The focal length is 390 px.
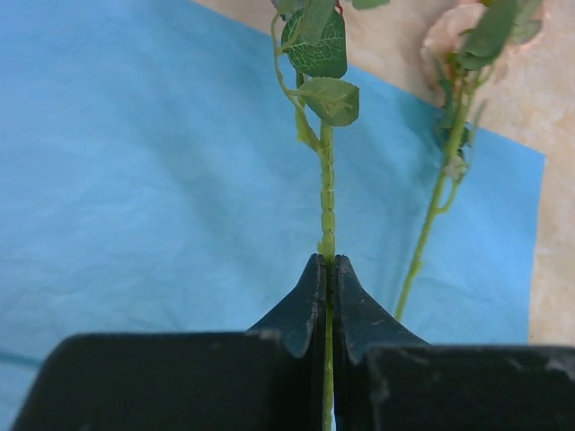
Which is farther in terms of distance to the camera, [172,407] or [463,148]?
[463,148]

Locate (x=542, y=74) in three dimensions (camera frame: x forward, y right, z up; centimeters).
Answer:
(35.9, 25.4, 14.2)

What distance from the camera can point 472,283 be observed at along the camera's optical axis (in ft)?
0.99

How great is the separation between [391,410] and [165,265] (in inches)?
9.81

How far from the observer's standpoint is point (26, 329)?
0.24m

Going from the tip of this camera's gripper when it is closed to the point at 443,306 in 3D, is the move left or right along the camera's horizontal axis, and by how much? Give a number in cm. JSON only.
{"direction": "right", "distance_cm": 10.6}

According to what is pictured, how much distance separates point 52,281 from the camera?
0.814 ft

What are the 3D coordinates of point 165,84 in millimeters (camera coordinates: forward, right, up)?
(286, -86, 93)

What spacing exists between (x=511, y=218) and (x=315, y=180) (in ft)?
0.59

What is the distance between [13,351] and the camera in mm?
236

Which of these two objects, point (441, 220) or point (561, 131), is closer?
point (441, 220)

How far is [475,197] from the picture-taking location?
318 millimetres

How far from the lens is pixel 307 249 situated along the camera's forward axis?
0.926 feet

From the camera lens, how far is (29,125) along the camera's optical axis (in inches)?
10.39

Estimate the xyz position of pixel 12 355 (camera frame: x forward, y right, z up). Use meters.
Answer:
(0.236, -0.154, -0.079)

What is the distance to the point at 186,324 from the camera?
0.26 metres

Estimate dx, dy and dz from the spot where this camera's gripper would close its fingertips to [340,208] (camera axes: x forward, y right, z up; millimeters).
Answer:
(144, 23, 24)

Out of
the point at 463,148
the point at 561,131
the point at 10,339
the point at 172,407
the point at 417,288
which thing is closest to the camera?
the point at 172,407

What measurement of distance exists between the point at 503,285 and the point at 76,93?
0.35 metres

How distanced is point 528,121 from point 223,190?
0.29m

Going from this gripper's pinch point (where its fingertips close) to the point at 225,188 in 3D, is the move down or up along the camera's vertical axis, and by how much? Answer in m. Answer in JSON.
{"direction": "up", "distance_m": 0.039}

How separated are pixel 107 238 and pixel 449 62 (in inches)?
11.15

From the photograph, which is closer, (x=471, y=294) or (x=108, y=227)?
(x=108, y=227)

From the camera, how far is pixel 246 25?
307mm

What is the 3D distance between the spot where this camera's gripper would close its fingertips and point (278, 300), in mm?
131

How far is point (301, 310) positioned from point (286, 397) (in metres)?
0.05

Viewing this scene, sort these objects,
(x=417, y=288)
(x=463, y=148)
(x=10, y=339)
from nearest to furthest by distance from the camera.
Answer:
(x=10, y=339), (x=417, y=288), (x=463, y=148)
